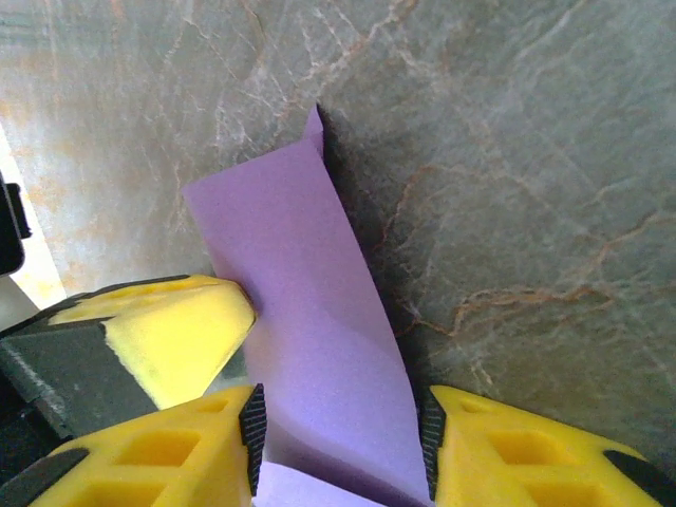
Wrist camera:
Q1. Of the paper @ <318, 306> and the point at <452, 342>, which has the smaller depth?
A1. The point at <452, 342>

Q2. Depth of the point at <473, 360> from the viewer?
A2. 0.082 m

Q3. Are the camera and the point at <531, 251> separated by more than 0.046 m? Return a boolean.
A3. True

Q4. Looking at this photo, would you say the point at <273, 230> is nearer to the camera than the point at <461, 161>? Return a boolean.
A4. False

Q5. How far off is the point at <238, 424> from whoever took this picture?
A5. 0.075 m

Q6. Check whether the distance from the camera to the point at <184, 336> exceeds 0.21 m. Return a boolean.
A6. False

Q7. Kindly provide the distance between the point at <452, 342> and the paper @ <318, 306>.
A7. 0.037 m

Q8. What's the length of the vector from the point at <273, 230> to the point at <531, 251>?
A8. 0.068 m

